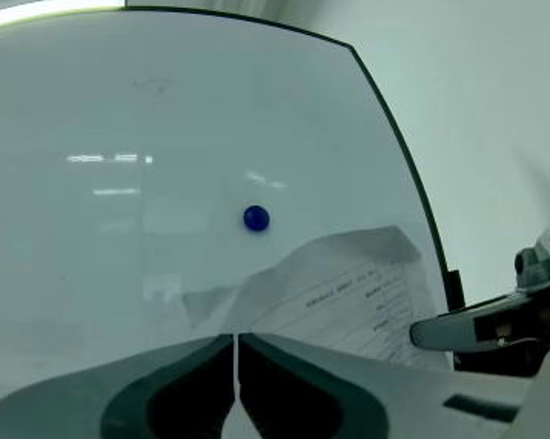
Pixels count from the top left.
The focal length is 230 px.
Question: Can you tell me whether the spot at pixel (352, 42) or the spot at pixel (43, 152) is closer to the camera?
Answer: spot at pixel (43, 152)

Question: In this image, is the spot at pixel (318, 54) over 700 mm away from the camera? Return a boolean.
Answer: false

Question: Taking 320 mm as the threshold, is the spot at pixel (159, 318) beyond it from the camera? Return a boolean.
Answer: false

Question: From the camera's point of view, how much farther is the spot at pixel (346, 126) than the spot at pixel (389, 243)? Report lengths in mm. Just the number.
Answer: 49

Question: Compute the depth of the spot at pixel (363, 197) in camera coordinates. Report lengths in mm. Just the number.
Answer: 302

